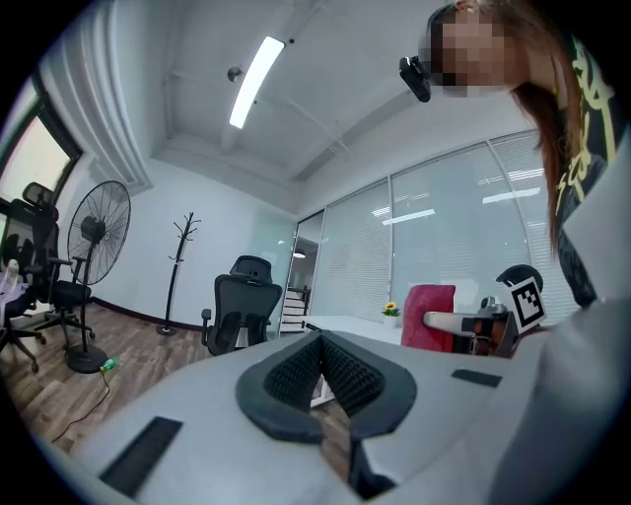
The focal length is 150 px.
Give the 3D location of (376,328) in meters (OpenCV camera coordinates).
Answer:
(0.421, 0.540, 0.966)

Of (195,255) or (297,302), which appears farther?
(297,302)

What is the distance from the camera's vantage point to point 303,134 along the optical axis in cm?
221.4

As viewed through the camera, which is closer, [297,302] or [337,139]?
[337,139]

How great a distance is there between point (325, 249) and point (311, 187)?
5.352ft

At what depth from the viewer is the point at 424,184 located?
1.206 metres

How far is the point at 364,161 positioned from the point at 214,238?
8.683ft

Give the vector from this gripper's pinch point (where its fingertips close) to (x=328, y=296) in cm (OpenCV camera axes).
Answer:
(13.5, 48.7, 174.1)

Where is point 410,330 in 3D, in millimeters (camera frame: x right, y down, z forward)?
(158, 131, 212)

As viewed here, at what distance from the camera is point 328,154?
8.555ft

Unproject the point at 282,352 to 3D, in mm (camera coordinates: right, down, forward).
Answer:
(-22, 63, 84)

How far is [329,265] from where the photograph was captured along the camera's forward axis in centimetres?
198.7

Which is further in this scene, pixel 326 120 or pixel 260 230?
pixel 260 230

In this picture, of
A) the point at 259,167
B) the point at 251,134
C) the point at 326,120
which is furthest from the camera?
the point at 259,167

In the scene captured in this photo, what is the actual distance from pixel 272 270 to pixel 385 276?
6.553 ft

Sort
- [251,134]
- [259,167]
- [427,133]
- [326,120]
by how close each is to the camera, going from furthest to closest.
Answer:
[259,167]
[251,134]
[326,120]
[427,133]

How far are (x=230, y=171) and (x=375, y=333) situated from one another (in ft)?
10.898

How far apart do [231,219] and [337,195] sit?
1837 mm

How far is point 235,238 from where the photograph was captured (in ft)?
7.728

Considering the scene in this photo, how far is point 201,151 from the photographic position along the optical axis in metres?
2.069

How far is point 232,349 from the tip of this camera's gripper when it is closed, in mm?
1200

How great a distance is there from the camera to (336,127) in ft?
6.337

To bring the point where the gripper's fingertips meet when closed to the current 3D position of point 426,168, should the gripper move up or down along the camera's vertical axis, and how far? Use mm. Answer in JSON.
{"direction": "up", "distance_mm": 941}

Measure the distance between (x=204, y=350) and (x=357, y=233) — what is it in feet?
7.930

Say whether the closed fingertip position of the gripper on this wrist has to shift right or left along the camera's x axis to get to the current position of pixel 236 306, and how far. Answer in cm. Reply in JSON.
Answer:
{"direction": "left", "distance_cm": 64.2}

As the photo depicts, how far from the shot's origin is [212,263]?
2108 millimetres

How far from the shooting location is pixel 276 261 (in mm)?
2745
